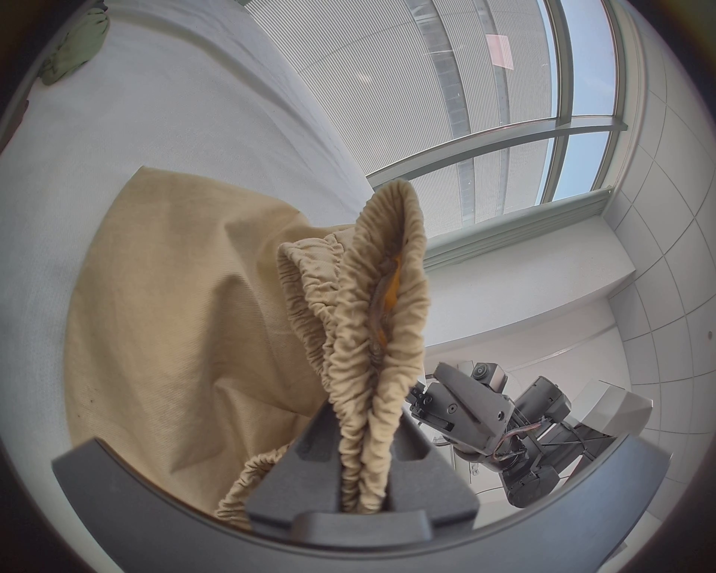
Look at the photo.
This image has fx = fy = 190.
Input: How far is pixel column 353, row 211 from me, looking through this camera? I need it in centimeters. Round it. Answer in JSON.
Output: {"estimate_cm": 58}
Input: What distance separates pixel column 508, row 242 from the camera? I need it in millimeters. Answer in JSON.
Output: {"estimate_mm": 1622}
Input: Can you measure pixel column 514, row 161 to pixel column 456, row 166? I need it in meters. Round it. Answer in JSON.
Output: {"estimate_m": 0.50}
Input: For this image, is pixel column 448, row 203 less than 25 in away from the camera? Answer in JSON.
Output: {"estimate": false}
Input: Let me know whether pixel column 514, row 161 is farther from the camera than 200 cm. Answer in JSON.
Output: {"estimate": false}
